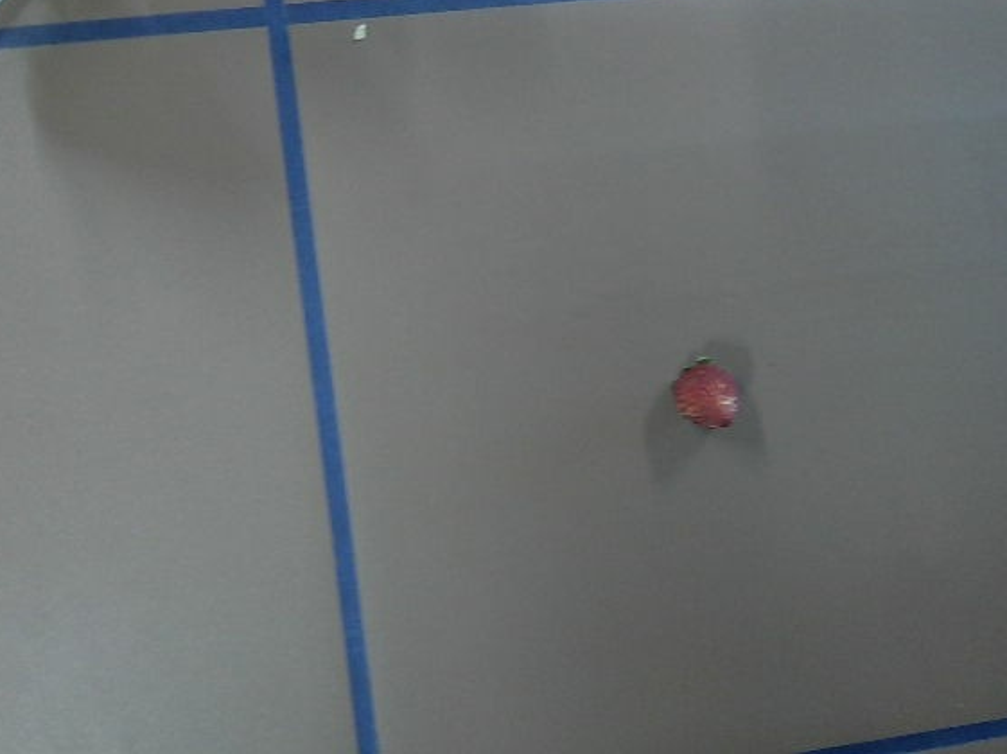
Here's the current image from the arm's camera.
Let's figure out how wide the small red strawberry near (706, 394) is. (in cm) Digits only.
3.1
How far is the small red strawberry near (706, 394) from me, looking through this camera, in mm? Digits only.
387
